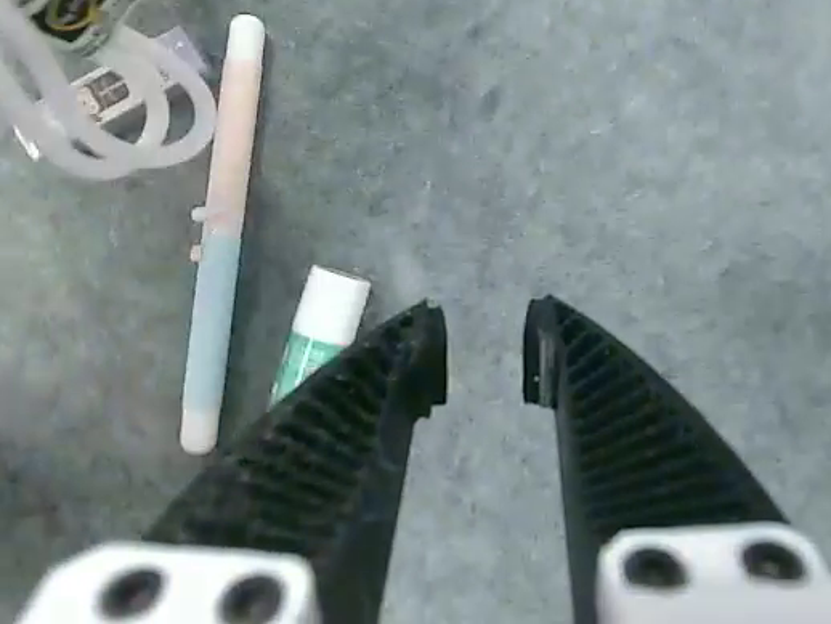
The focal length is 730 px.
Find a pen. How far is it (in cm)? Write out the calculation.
Pixel: (217, 230)
Opposite edges: (190, 450), (244, 14)
Size in the image = √((244 - 190)² + (450 - 14)²) = 439 px
Real size ≈ 14.1 cm
Depth = focal length × real size / size in the image = 730 × 14.1 / 439 = 23.4 cm
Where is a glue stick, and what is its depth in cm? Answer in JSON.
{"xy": [320, 326], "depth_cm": 22.7}
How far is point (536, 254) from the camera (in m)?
0.246
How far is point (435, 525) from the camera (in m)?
0.240
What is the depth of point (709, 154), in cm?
25.0
